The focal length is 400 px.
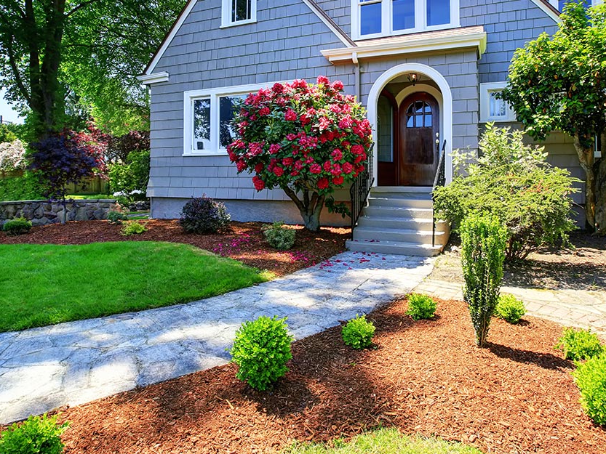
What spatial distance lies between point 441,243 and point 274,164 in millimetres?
3202

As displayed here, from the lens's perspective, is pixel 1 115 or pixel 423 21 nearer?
pixel 423 21

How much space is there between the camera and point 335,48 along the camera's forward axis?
8.93 m

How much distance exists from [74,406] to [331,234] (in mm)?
6153

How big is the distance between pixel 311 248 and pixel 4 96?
48.4 feet

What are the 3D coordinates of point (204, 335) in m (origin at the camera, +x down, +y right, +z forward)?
(0.93, -0.84, 3.51)

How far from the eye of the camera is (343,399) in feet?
7.77

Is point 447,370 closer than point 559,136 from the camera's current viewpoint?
Yes

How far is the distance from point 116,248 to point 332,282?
3750mm

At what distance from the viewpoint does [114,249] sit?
21.8 ft

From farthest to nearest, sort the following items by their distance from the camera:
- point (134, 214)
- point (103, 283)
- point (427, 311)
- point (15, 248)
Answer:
point (134, 214) → point (15, 248) → point (103, 283) → point (427, 311)

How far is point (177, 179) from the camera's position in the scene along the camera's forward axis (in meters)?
10.7

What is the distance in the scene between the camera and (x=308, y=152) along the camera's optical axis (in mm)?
6895

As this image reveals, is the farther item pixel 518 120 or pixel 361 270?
pixel 518 120

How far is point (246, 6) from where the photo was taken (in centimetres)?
997

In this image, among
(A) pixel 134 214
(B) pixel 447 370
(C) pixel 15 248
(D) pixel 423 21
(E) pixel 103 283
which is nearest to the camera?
(B) pixel 447 370

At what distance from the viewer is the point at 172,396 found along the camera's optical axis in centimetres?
249

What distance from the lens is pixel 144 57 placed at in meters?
17.3

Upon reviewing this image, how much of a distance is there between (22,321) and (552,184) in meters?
6.26

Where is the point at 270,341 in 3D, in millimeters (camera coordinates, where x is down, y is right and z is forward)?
(690, -191, 2454)

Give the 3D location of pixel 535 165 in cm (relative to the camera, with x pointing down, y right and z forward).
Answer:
(-100, 377, 635)

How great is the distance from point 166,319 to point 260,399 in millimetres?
1903

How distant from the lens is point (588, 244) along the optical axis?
7.15 meters
